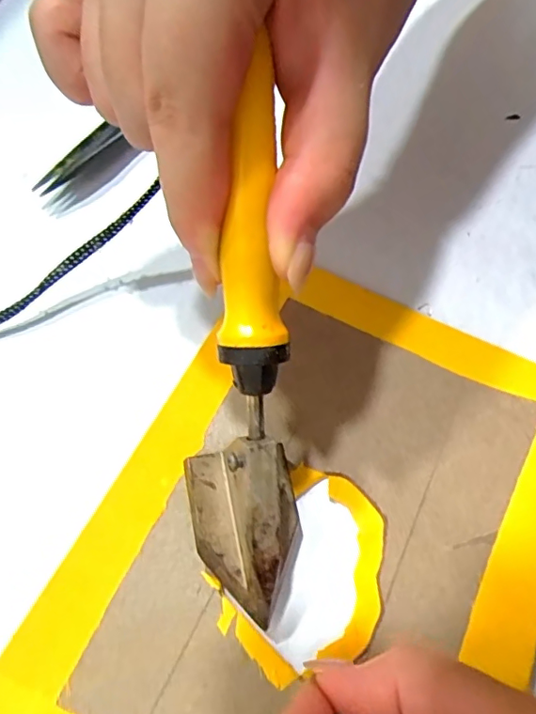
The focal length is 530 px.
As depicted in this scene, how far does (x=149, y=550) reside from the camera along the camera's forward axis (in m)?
0.179

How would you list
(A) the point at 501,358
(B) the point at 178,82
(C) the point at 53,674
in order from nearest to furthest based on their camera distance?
(B) the point at 178,82 → (C) the point at 53,674 → (A) the point at 501,358

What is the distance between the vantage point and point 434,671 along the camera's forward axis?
13.7cm

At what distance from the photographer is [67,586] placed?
6.77 inches

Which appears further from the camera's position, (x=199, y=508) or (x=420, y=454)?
(x=420, y=454)

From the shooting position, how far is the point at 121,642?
0.547 feet

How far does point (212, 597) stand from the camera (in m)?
0.175

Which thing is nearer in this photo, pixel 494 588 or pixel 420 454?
pixel 494 588

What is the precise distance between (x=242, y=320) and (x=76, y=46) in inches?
3.85

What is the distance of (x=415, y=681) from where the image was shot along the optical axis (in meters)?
0.138

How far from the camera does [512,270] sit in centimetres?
24.2

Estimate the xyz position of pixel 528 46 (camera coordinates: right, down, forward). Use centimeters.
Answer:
(15.9, -19.1, 32.5)

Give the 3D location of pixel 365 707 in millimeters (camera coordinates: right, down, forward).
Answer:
(26, 95, 142)

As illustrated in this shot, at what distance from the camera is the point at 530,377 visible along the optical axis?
21.4cm

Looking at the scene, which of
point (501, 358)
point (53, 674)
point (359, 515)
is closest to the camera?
point (53, 674)

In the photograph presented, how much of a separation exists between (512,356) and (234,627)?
0.491 ft

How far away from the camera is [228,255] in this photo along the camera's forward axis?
14.6 cm

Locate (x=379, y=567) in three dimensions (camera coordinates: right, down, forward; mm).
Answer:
(38, 72, 181)

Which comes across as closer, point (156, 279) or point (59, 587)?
point (59, 587)

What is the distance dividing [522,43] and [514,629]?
329 mm

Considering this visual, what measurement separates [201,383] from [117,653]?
9.4 centimetres

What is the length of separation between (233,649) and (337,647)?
3.3cm

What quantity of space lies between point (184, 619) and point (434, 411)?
11.8 cm
